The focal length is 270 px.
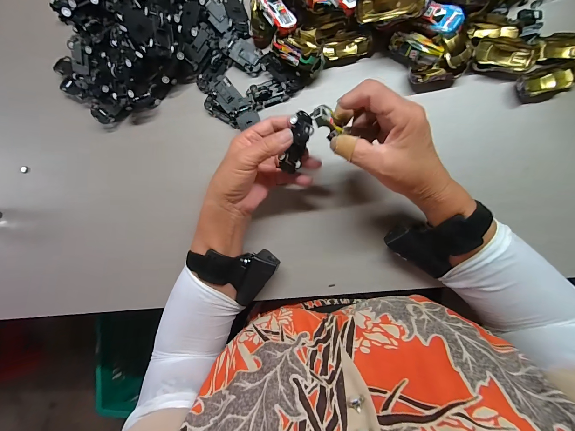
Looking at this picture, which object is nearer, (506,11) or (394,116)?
(394,116)

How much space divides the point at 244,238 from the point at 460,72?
0.332m

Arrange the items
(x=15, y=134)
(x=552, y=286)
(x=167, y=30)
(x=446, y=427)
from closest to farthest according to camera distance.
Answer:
(x=446, y=427)
(x=552, y=286)
(x=167, y=30)
(x=15, y=134)

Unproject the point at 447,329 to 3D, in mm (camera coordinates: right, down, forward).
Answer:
(141, 100, 237)

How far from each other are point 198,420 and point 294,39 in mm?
429

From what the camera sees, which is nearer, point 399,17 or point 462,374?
point 462,374

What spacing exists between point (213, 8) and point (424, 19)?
0.269m

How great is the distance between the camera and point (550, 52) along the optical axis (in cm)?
32.0

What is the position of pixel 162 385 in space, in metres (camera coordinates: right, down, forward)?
(-0.127, 0.173, 0.274)

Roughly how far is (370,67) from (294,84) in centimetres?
10.3

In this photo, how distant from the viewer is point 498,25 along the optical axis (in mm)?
327

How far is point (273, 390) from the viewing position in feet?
0.708

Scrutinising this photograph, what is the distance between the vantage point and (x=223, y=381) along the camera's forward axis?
25.5cm

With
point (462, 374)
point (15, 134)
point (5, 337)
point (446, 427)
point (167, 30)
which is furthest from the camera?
point (5, 337)

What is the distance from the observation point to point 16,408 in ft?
4.320

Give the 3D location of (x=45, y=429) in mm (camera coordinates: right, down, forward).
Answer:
(-1078, 957, 1200)

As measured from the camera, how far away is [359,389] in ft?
0.651

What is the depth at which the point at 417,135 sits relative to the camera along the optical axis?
226 mm

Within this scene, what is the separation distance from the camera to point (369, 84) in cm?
22.6

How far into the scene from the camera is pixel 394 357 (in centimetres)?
22.1

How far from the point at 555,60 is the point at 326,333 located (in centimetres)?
40.4

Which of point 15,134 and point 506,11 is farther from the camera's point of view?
point 15,134

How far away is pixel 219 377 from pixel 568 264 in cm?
76.3
